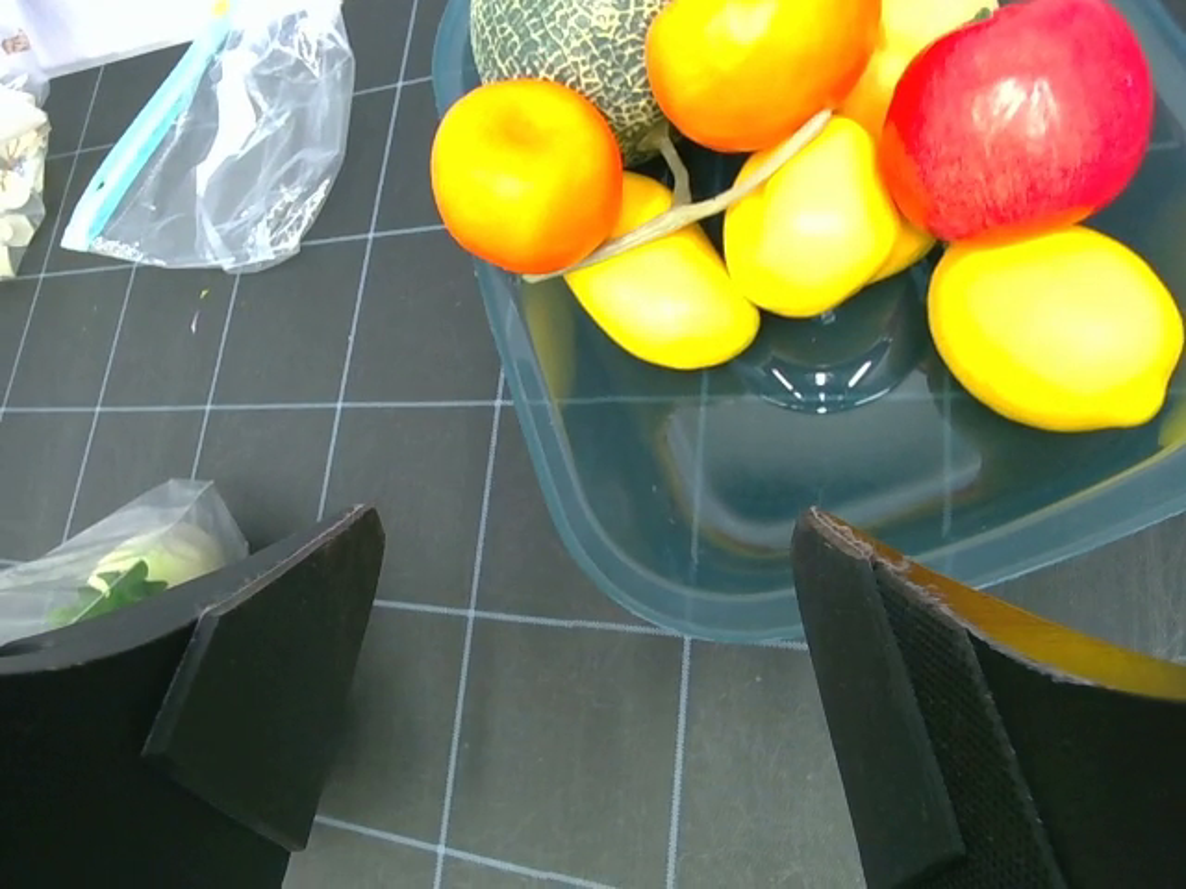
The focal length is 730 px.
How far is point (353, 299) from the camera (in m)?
0.432
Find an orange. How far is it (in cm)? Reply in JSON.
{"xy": [525, 162], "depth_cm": 25.8}
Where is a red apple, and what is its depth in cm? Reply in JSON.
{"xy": [1020, 121], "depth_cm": 21.7}
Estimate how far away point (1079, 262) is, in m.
0.235
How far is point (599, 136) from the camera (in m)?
0.268
